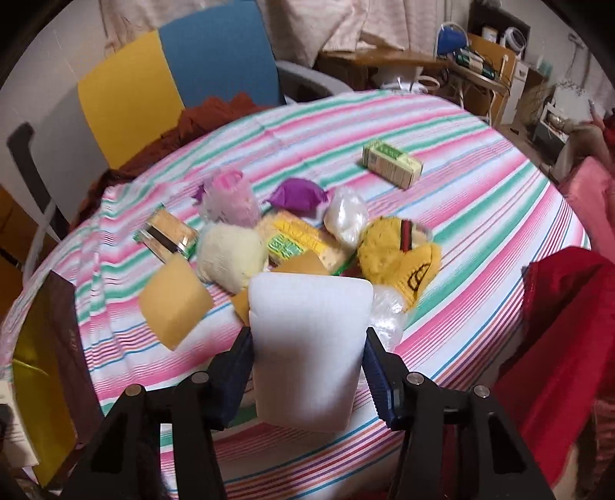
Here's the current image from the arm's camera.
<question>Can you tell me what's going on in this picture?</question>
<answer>A black gripper holds a smooth white object above a table with a striped cover, where a pile of small packets, soft items and blocks lies, with chairs and household clutter around it.</answer>
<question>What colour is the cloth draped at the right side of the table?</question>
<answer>Dark red</answer>
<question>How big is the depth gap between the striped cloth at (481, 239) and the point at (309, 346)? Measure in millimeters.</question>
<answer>106 millimetres</answer>
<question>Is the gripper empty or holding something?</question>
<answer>It is holding a white object between its jaws.</answer>
